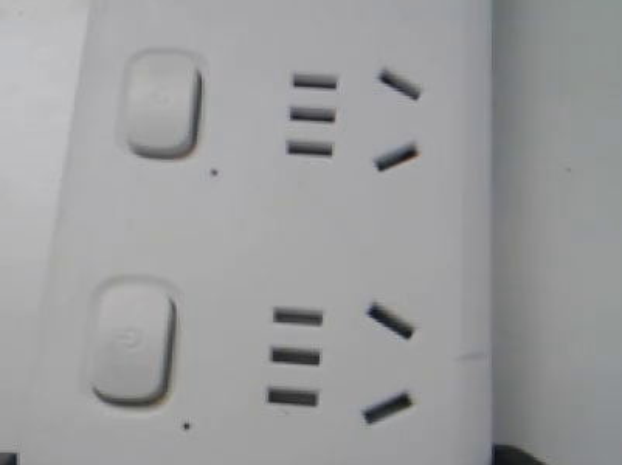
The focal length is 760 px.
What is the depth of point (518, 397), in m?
0.144
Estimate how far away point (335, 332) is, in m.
0.108
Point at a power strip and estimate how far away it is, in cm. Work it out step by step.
Location: (259, 397)
Edge pixels: (47, 290), (487, 290)
Span in pixels = 487 - 47 = 440 px
True span ~ 6.4 cm
Distance = focal length * true span / span in pixels = 760 * 6.4 / 440 = 11.1 cm
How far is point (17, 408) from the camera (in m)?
0.144
